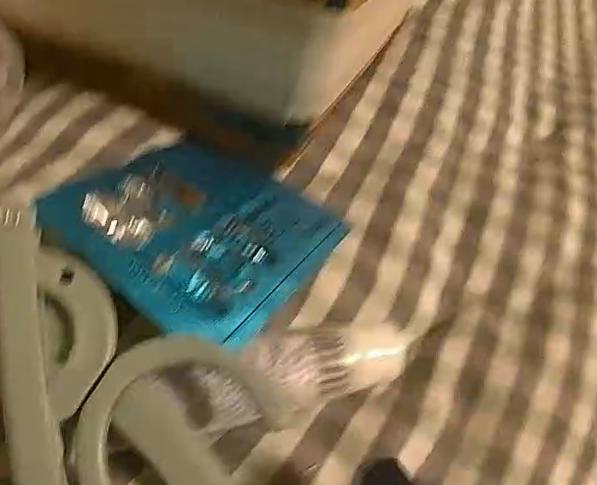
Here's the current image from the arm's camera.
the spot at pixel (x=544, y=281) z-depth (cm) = 20.0
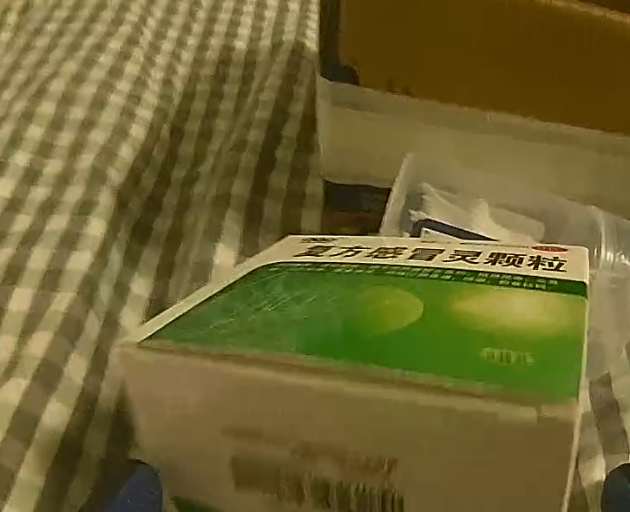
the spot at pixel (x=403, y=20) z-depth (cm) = 16.3
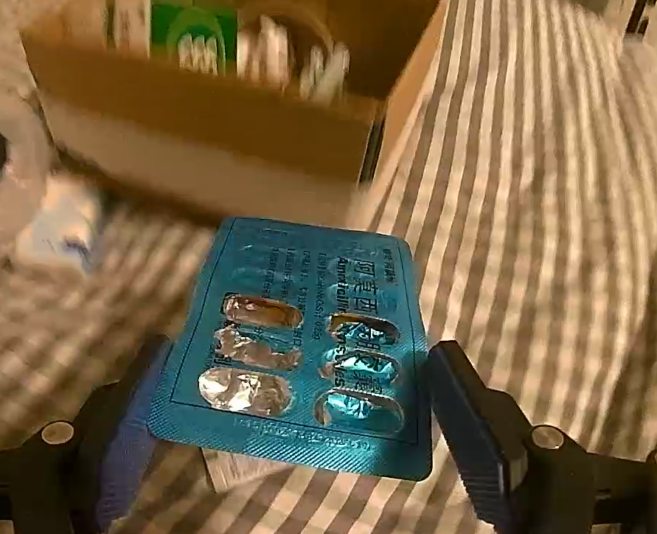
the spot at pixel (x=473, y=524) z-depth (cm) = 17.9
